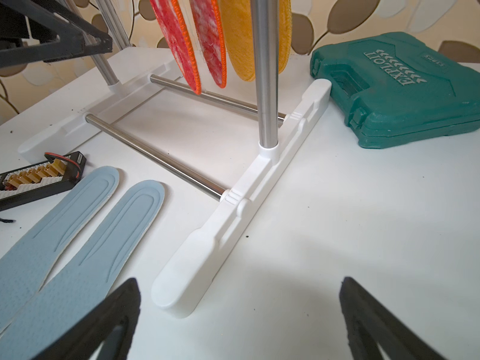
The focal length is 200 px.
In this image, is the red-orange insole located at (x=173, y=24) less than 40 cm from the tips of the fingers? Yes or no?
Yes
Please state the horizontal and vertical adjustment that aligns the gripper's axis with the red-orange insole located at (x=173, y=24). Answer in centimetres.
Left 6.7 cm, up 12.5 cm
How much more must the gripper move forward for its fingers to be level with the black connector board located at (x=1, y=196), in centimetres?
Around 20.3 cm
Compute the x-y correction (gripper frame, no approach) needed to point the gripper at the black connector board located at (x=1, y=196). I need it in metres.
Left 0.371 m, down 0.080 m
